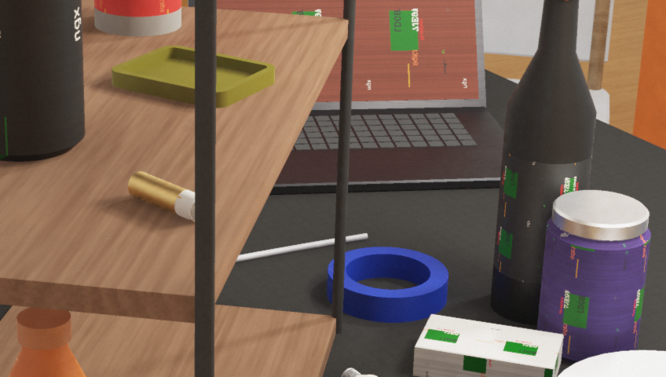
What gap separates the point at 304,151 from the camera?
165.4 centimetres

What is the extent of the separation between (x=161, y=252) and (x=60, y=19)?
6.60 inches

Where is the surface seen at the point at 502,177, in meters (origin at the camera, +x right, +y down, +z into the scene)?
(0.145, -0.009, 1.288)

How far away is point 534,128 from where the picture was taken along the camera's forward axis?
1242mm

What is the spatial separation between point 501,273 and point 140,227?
22.99 inches

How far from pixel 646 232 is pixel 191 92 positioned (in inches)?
17.36

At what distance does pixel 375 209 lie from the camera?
1.54 metres

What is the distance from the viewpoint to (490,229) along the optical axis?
1499 mm

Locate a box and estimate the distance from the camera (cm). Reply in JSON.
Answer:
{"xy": [484, 350], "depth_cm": 119.9}

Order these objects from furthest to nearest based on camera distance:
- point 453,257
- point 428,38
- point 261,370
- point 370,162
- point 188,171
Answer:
point 428,38
point 370,162
point 453,257
point 261,370
point 188,171

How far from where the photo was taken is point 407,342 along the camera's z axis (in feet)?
4.15

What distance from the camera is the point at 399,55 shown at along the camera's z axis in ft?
5.94

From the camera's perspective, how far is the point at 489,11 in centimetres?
281.5

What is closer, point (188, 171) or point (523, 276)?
point (188, 171)

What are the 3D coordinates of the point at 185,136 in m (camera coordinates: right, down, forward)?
(-0.090, -0.032, 0.913)

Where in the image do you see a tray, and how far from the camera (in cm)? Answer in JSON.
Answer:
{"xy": [177, 75], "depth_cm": 101.6}

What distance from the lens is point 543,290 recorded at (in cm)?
124.5

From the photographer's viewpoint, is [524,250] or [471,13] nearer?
[524,250]

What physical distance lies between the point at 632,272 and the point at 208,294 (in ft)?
1.93
